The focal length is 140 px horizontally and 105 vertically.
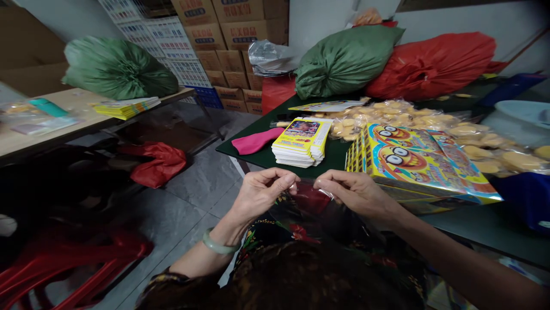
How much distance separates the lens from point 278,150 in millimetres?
369

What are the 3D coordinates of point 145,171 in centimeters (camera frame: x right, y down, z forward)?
(-115.5, 21.0, 122.0)

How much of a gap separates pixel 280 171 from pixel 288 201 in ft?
1.392

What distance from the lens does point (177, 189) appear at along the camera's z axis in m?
1.264

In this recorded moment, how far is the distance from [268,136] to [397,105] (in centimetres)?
56.7

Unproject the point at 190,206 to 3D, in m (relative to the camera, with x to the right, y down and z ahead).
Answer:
(-0.694, 0.586, 1.125)

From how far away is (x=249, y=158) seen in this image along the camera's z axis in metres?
0.459

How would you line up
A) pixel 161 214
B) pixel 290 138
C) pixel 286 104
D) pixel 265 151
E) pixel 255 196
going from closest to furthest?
pixel 255 196 < pixel 290 138 < pixel 265 151 < pixel 286 104 < pixel 161 214

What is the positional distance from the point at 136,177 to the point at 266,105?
1.531 m

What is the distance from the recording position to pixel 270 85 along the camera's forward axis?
133.8 centimetres

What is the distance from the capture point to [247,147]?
1.523ft

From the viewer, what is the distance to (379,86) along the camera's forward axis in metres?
0.671

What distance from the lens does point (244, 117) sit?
6.124 feet

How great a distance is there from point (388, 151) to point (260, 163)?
32.7cm

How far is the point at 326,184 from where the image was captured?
0.622 ft

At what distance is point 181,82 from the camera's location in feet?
7.081

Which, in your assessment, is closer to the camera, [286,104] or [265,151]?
[265,151]

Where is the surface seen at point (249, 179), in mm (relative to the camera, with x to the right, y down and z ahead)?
(-34, 48, 191)

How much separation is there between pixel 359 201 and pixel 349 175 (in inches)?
1.66

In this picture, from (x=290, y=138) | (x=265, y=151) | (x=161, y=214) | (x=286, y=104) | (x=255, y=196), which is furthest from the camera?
(x=161, y=214)

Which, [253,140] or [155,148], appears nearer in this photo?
[253,140]

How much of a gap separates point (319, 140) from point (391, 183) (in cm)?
21.0

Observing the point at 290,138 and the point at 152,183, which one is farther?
the point at 152,183
